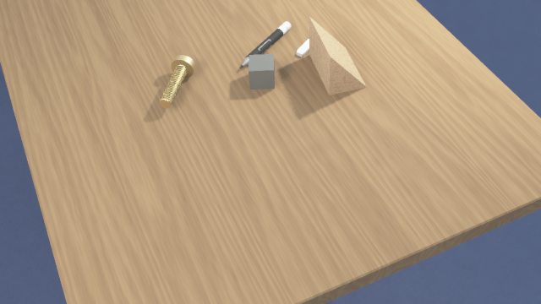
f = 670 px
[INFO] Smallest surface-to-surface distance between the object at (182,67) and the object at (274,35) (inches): 2.8
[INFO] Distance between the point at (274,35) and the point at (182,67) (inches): 6.7
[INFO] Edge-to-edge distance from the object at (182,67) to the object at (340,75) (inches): 7.4
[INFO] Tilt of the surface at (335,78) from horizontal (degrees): 90
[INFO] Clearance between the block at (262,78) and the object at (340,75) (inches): 2.6
